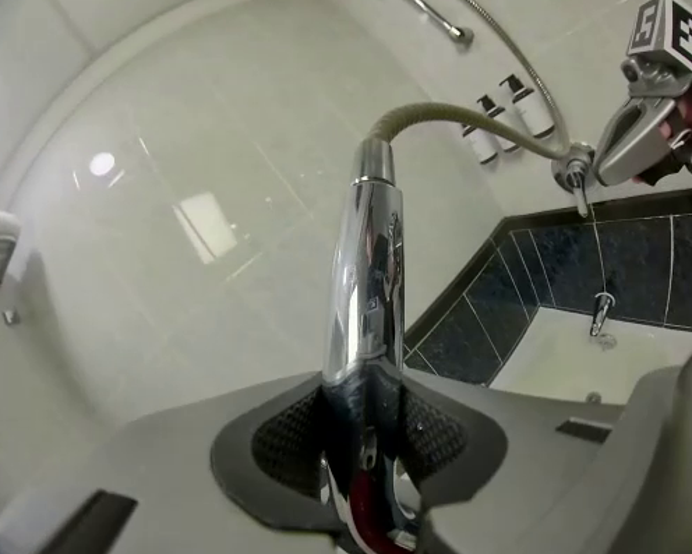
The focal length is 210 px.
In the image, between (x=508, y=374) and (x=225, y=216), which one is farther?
(x=508, y=374)

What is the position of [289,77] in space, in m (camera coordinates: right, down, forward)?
(-0.163, -0.544, 0.430)

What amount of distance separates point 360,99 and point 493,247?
0.647 meters

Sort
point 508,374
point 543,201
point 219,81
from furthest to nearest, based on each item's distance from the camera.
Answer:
point 508,374 → point 543,201 → point 219,81

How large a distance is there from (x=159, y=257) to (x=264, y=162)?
0.335m

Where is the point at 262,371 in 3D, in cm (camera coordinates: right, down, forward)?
(-20.4, 23.5, 48.5)

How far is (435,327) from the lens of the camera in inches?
23.58

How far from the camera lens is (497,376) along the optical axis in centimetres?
70.8

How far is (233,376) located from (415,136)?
0.825 m

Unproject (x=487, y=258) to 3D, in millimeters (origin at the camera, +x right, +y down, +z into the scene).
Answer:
(484, -56, 635)

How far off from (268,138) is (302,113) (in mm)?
114

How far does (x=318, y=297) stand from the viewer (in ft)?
1.658

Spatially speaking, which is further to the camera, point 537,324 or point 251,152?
point 537,324

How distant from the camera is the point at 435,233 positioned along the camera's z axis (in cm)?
57.3

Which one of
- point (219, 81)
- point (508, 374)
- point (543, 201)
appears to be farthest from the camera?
point (508, 374)

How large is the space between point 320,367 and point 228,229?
40.1 cm

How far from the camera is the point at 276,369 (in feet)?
1.618

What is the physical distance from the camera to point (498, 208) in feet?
2.093

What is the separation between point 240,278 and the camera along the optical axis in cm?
45.7

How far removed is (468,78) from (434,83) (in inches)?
4.81

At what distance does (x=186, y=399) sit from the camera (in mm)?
440

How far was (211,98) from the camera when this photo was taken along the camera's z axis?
1.273ft

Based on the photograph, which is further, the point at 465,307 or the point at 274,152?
the point at 465,307
